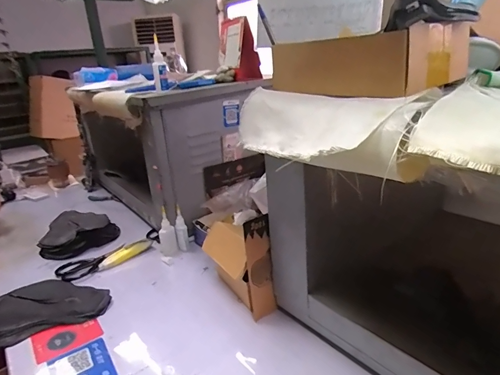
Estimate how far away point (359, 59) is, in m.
0.501
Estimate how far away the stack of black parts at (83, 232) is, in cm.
112.1
